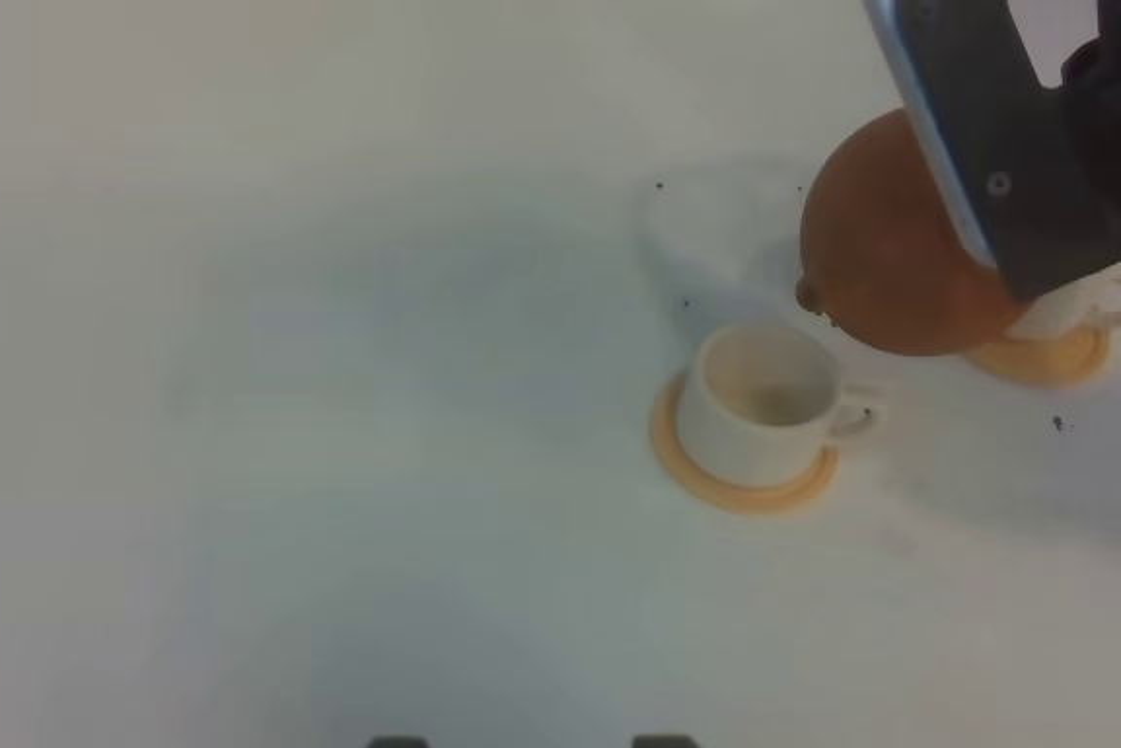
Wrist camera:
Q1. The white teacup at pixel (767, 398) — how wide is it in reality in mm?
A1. 58 mm

